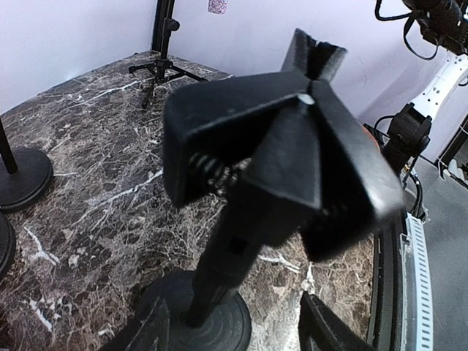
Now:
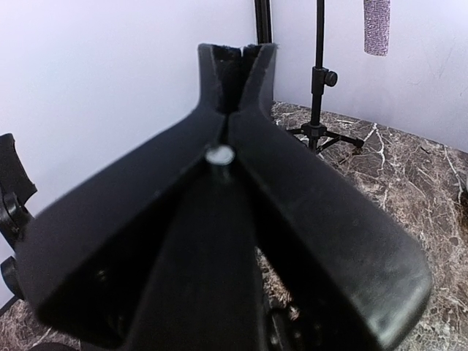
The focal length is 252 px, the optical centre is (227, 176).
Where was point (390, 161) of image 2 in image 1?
hidden
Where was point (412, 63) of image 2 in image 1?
[276, 33]
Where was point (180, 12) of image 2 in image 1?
out of view
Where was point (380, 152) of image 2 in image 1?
hidden
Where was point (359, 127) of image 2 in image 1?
[214, 75]
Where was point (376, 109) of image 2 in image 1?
[241, 67]
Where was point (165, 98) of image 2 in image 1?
[69, 32]
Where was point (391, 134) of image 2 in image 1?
hidden
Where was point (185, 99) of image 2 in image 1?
[83, 37]
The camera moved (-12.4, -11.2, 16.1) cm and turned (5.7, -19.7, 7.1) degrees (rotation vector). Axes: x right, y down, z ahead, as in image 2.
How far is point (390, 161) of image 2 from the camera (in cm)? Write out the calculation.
Same point in image 1: hidden, so can't triangulate
Depth by eye ≈ 38.3 cm
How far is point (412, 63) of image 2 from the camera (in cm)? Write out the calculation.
Same point in image 1: (276, 33)
Lens distortion: too large to triangulate
Depth by eye ≈ 42.4 cm
